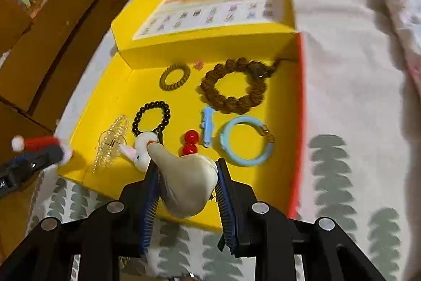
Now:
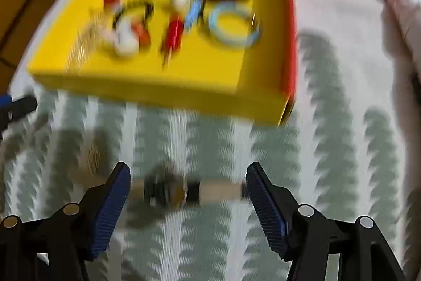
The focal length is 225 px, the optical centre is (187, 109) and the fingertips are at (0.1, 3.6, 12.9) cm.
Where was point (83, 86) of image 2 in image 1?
[110, 192]
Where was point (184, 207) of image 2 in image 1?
out of view
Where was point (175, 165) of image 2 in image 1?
[193, 271]
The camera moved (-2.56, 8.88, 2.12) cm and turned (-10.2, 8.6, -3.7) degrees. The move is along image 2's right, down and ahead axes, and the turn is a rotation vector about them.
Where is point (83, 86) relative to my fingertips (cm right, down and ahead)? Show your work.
Match in image 1: (110, 192)
Lens distortion: too large to triangulate
Depth ≈ 24.7 cm
Right of the camera ≈ -12.4 cm
Down from the camera ≈ -2.8 cm
From the fingertips = (right, down, depth) - fingertips = (-12.4, -2.8, 24.7) - (0.1, 3.6, 12.9) = (-12.5, -6.4, 11.8) cm
Would the fingertips close on that exact spot? no
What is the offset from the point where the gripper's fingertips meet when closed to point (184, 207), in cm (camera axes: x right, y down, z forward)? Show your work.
Match in image 1: out of view, so can't triangulate
Depth ≈ 20.6 cm
Right of the camera ≈ -0.3 cm
Down from the camera ≈ 9.5 cm
From the fingertips = (right, down, depth) - fingertips = (-0.3, 9.5, 20.6) - (0.1, 3.6, 12.9) = (-0.4, 5.9, 7.7) cm
Would the fingertips close on that exact spot? no
